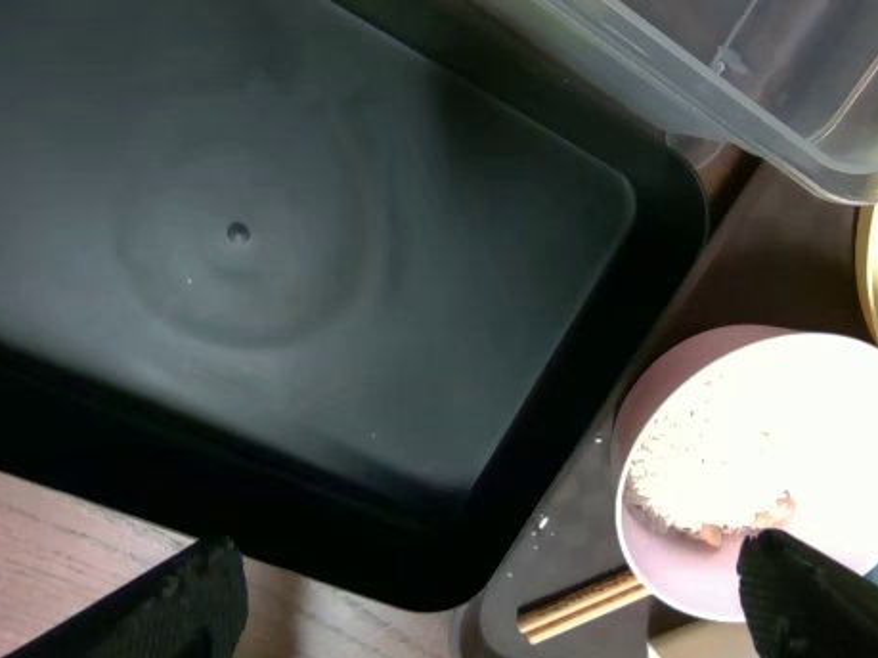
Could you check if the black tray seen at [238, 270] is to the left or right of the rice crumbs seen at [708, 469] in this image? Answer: Left.
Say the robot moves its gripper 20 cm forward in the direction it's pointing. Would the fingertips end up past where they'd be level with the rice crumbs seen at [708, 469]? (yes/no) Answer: Yes.
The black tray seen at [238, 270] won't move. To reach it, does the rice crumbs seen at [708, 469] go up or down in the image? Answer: Up.
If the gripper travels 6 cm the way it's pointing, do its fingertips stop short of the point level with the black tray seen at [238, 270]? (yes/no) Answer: Yes.
